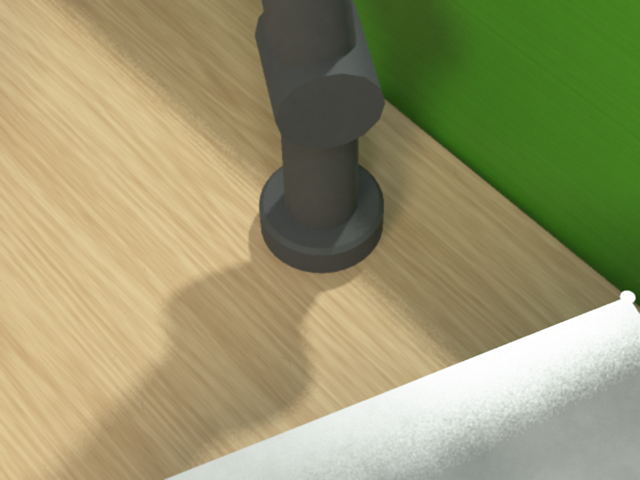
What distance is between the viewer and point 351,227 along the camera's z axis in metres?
1.083

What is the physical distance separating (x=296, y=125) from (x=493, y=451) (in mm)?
292

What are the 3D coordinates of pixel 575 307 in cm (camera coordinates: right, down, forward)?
(21.1, 5.6, 107.6)

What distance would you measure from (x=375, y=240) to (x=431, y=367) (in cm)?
12.3

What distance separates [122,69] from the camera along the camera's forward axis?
1.236 m

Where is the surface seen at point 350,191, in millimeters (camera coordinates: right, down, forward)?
(25, -39, 1056)

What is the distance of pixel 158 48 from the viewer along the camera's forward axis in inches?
49.25

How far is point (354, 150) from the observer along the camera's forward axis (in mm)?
1022

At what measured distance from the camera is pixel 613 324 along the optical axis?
832 mm

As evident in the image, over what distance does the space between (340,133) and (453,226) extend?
7.98 inches

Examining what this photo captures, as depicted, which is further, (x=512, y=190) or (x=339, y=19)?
(x=512, y=190)

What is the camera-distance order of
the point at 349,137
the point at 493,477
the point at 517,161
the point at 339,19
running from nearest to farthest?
the point at 493,477
the point at 339,19
the point at 349,137
the point at 517,161

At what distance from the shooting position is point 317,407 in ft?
3.368

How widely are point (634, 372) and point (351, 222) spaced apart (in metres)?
0.337

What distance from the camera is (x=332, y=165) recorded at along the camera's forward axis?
3.326ft

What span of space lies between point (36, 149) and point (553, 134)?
46.5 centimetres

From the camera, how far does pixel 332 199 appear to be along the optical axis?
1050 millimetres

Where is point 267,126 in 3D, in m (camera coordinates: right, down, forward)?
(-0.048, -0.104, 1.193)

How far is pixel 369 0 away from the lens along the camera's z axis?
3.765 ft

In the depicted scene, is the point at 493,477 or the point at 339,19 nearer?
the point at 493,477

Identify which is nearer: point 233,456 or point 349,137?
point 233,456

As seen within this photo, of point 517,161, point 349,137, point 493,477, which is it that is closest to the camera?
point 493,477

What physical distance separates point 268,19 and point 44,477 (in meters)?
0.389
